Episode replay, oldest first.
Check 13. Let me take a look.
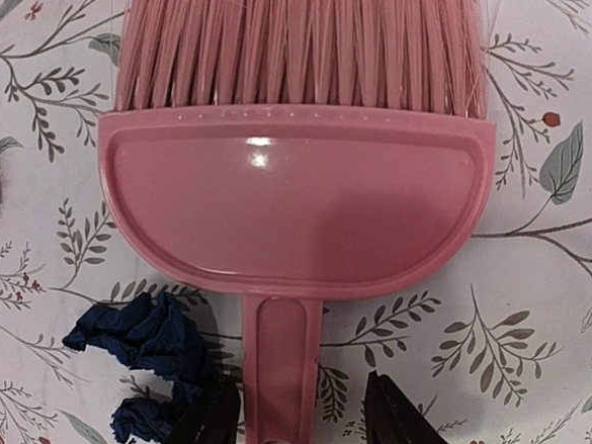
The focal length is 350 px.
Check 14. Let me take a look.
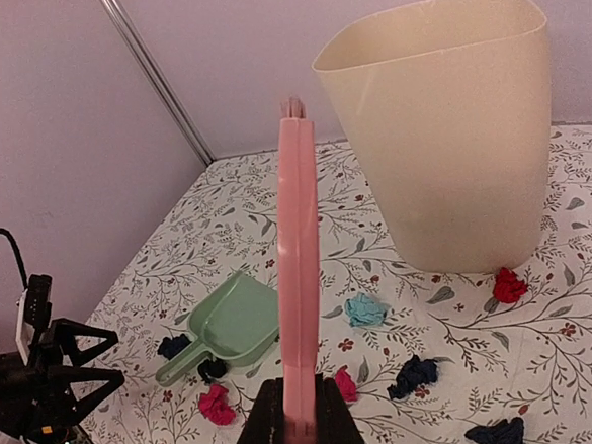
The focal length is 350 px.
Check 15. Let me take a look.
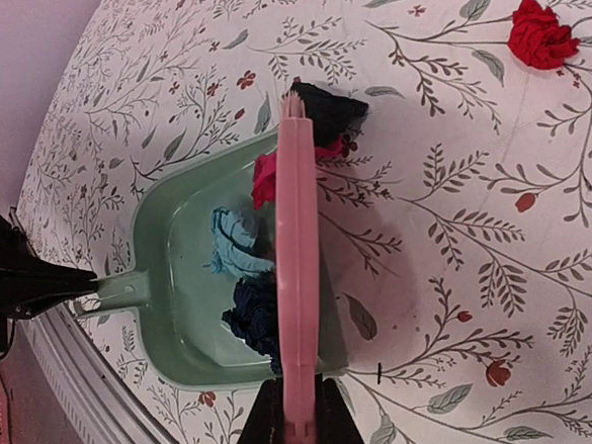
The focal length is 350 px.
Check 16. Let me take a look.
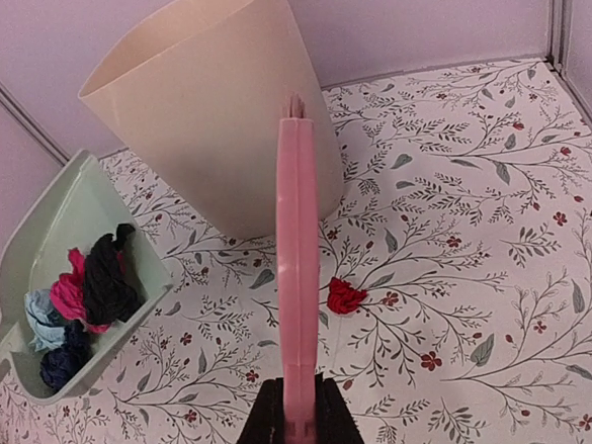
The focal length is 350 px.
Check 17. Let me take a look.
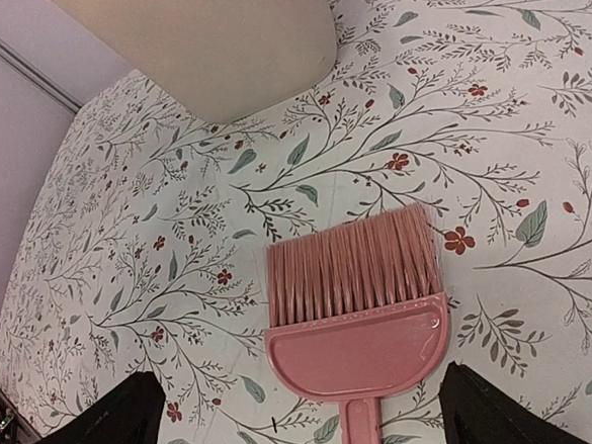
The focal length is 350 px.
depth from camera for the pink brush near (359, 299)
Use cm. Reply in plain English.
Somewhere near 20.5 cm.
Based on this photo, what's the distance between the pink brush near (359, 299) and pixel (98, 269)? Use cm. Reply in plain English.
Roughly 33.3 cm.
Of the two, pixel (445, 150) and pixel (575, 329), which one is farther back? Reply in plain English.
Pixel (445, 150) is deeper.
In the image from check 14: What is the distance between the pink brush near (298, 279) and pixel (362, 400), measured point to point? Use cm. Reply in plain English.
That's roughly 29.7 cm.
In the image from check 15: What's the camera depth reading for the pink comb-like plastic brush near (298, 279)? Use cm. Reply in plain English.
Estimated at 7.5 cm.
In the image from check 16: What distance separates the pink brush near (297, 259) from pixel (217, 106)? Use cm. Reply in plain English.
roughly 21.5 cm
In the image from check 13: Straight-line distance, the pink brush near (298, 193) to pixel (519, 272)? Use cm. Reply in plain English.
Around 7.7 cm.
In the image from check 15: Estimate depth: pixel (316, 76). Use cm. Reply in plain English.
20.9 cm, roughly.
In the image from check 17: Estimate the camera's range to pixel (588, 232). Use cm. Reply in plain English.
The depth is 15.4 cm.
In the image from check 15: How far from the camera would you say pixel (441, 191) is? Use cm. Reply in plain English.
That's 15.8 cm.
